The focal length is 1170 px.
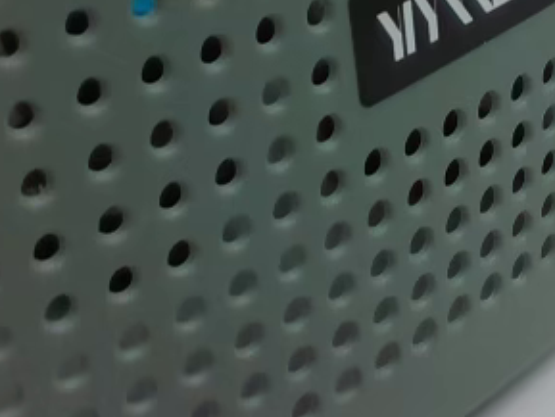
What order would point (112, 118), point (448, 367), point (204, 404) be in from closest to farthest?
point (112, 118)
point (204, 404)
point (448, 367)

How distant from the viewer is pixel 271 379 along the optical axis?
0.668ft

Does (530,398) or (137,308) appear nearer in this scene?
(137,308)

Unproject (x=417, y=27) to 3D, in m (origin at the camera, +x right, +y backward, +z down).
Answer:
(0.024, -0.198, -0.031)

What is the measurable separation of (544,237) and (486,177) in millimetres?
30

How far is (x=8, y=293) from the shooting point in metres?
0.164

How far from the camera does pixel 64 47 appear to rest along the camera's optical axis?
15.5cm

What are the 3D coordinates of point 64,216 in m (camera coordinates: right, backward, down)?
(-0.030, -0.165, 0.001)

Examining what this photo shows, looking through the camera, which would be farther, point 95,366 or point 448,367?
point 448,367

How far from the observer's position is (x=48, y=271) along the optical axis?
16.7 cm

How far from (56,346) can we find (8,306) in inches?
0.44

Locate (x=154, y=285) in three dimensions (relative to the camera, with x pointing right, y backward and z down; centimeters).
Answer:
(-1.9, -17.9, 1.2)

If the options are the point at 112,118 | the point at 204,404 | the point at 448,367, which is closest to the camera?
the point at 112,118

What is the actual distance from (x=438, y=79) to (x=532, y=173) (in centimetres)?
4.2

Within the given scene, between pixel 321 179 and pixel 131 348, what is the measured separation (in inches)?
1.63

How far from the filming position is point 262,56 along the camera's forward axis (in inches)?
6.99

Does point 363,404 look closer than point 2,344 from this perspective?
No

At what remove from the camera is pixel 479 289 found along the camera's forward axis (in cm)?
23.7

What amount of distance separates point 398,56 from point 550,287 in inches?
3.34

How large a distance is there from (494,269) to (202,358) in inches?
2.93

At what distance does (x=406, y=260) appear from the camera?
218 mm

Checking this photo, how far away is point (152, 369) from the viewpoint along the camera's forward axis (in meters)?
0.185

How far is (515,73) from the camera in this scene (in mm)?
223
